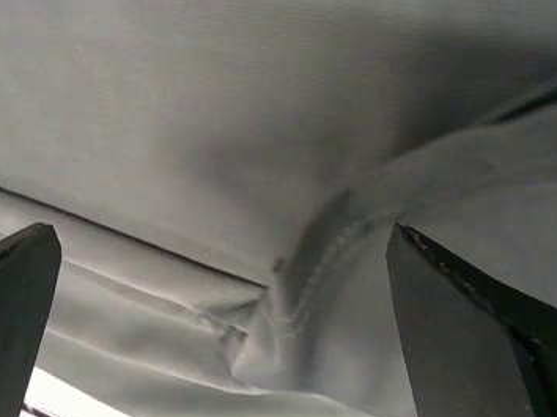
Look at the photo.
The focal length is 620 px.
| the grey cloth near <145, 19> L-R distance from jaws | left by 2 centimeters |
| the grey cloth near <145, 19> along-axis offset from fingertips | 6 centimeters |
